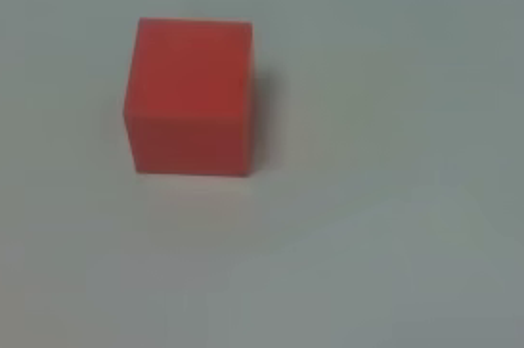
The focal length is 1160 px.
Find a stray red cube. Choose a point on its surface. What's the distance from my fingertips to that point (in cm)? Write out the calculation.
Where the fingertips would meet: pixel (297, 308), depth ≈ 12.0 cm
Stray red cube: pixel (192, 96), depth ≈ 38.5 cm
Forward = object depth - fingertip depth = 38.5 - 12.0 = 26.5 cm
Right of the fingertips ≈ -3.0 cm
Down from the fingertips ≈ -0.4 cm
Distance = √(forward² + right² + down²) = √(26.5² + (-3.0)² + (-0.4)²) = 26.7 cm
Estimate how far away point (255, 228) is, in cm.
39.7
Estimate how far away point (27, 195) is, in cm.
40.4
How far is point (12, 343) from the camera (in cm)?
37.1
